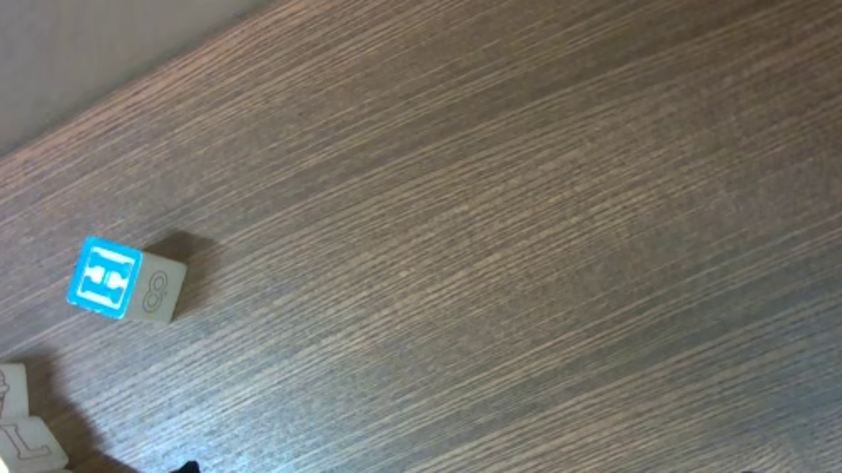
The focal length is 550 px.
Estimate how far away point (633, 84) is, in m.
0.236
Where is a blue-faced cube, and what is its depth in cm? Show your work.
Location: (128, 281)
Edge pixels: (115, 319), (136, 250)
Span in pixels = √((136 - 115)² + (319 - 250)²) = 72 px
True span ≈ 3.0 cm
Distance from the camera = focal length × true span / span in pixels = 550 × 3.0 / 72 = 22.9 cm
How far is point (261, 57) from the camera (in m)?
0.265
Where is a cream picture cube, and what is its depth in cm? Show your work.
Location: (24, 442)
Edge pixels: (0, 458), (47, 429)
Span in pixels = √((47 - 0)² + (458 - 429)²) = 55 px
True span ≈ 2.4 cm
Distance from the camera = focal length × true span / span in pixels = 550 × 2.4 / 55 = 24.0 cm
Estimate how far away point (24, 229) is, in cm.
27.4
